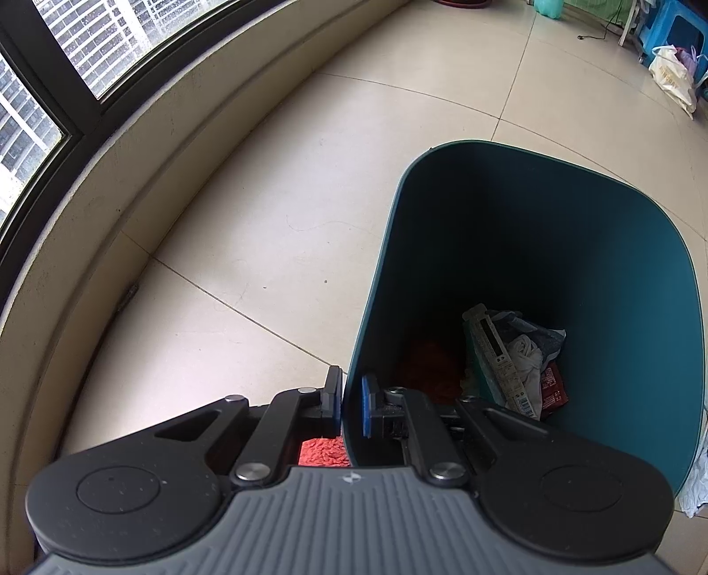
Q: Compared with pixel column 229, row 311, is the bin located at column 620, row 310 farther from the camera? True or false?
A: false
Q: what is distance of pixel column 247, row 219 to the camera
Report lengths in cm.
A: Estimated at 50 cm.
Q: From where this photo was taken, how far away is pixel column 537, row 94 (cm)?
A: 58 cm or so.
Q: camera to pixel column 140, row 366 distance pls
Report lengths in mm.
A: Maybe 425 mm.
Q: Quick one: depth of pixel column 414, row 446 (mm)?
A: Its depth is about 69 mm.
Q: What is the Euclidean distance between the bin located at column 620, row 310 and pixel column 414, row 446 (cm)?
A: About 26 cm, straight-line.
